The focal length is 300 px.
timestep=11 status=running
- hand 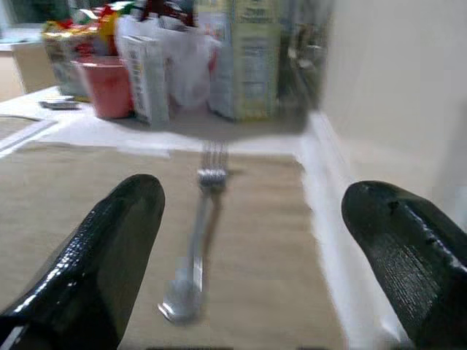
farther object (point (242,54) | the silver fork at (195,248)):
point (242,54)
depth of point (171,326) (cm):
15.0
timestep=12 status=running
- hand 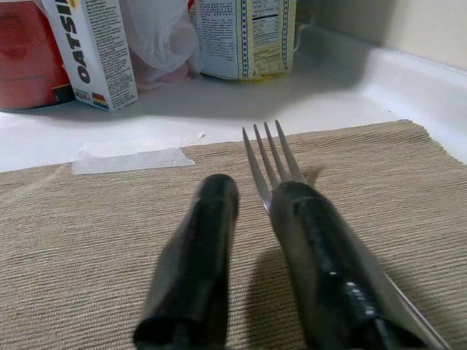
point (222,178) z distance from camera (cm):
10.1
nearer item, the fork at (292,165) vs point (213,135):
fork at (292,165)
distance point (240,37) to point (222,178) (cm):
20.0
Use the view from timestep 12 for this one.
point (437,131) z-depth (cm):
18.1
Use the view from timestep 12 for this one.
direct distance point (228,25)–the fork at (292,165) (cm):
16.3
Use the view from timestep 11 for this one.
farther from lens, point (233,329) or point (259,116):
point (259,116)
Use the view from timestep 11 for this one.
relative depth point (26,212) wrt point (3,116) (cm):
-22.6
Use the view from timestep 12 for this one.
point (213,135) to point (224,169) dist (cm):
4.5
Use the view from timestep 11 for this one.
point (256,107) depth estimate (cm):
44.0
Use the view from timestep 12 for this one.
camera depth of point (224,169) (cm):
16.0
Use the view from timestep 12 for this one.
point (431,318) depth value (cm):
8.7
